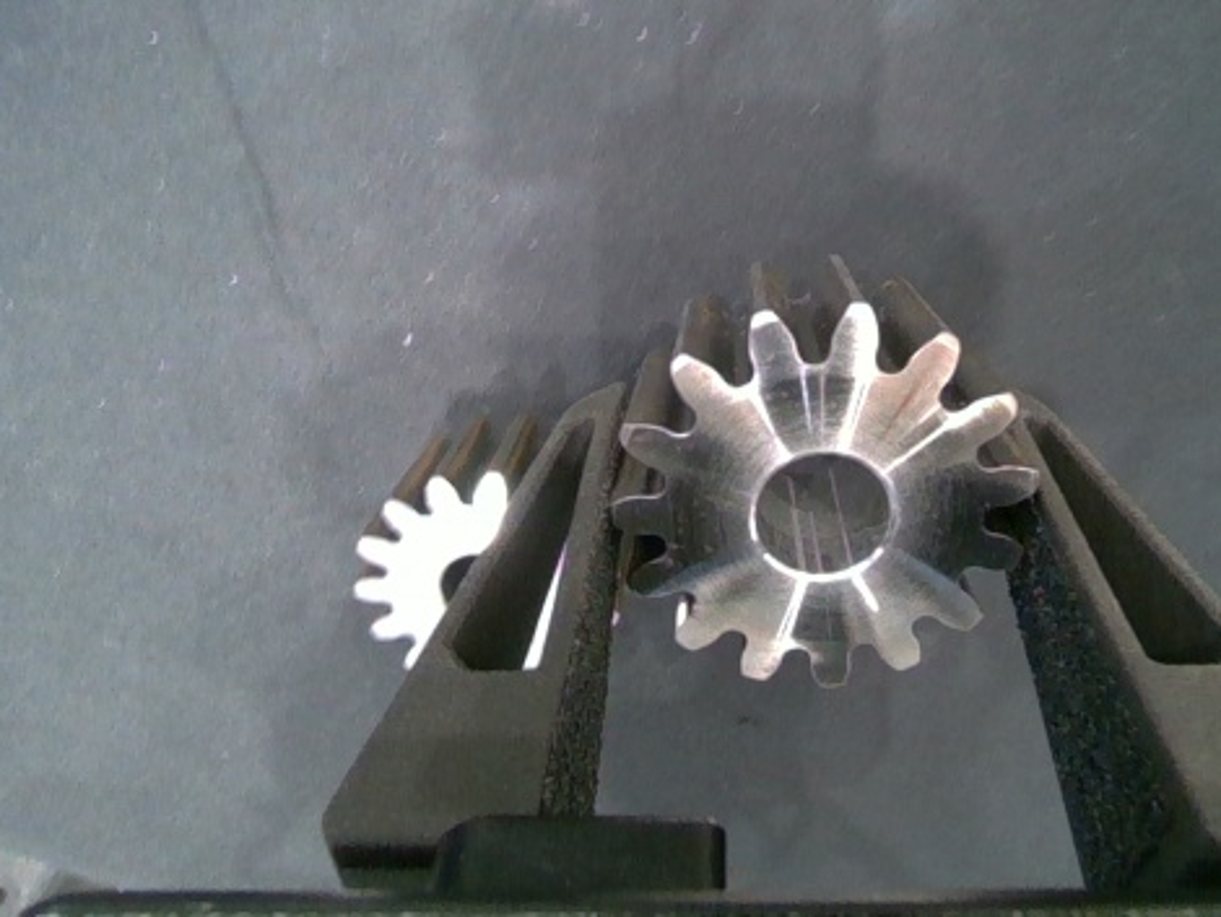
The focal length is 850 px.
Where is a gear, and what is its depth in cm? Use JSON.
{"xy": [824, 502], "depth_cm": 10.3}
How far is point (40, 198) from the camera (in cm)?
13.2
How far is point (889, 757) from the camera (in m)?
0.183
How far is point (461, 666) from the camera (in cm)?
7.7
